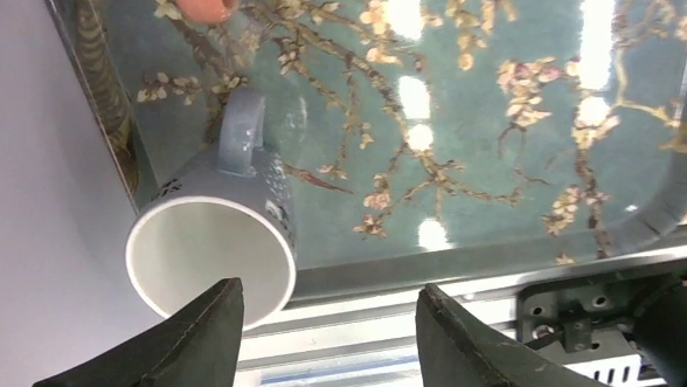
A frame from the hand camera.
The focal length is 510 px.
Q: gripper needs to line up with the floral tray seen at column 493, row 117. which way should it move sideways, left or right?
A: right
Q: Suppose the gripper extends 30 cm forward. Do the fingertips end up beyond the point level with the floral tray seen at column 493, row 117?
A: yes
